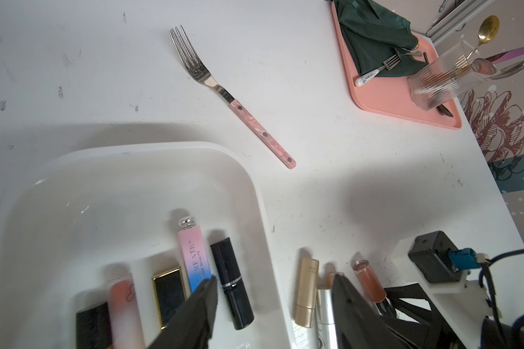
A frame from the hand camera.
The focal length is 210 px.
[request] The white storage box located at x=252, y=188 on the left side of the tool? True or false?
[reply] true
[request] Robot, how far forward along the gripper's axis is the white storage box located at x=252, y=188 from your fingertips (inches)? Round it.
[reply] 4
